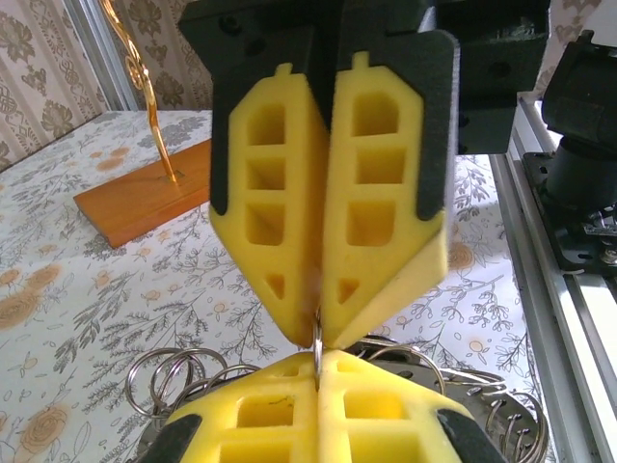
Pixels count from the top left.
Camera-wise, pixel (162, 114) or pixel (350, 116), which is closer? Pixel (350, 116)
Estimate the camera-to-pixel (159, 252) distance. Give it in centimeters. Roughly 38.4 centimetres
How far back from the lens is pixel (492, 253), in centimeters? Roughly 33.7 centimetres
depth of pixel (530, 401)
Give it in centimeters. Roughly 22.8 centimetres
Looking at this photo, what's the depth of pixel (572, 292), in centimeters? Roughly 29.6 centimetres
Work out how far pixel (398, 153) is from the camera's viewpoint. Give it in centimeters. Roughly 7.9 centimetres
